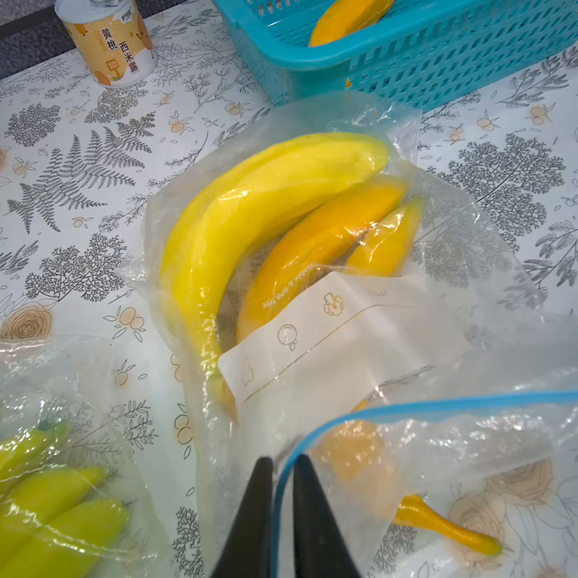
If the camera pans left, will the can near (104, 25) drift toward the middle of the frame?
Yes.

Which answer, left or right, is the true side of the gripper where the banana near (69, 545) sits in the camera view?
Left.

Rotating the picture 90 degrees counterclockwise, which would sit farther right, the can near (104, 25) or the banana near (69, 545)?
The banana.

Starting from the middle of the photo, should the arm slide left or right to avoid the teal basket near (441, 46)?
Left.

